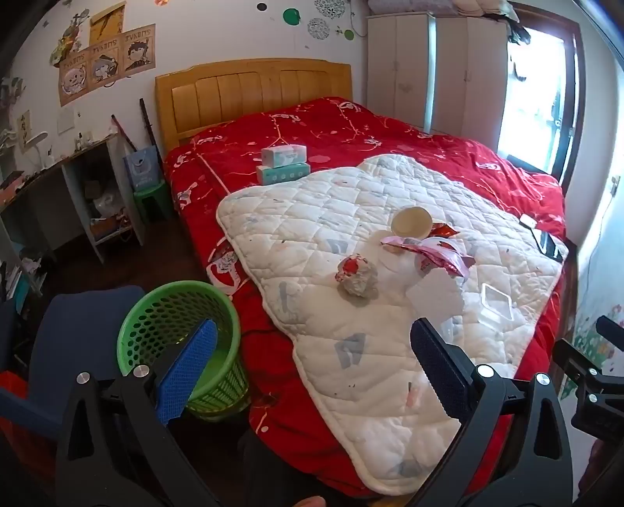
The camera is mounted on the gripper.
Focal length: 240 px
> Someone directly in front of the camera, looking back at it, wants to face the paper cup. Should they turn left or right?
[A] left
[B] right
[A] left
> If this photo were printed and then turned round through a full circle, which side would the paper cup be on, right or left?
[A] left
[B] right
[B] right
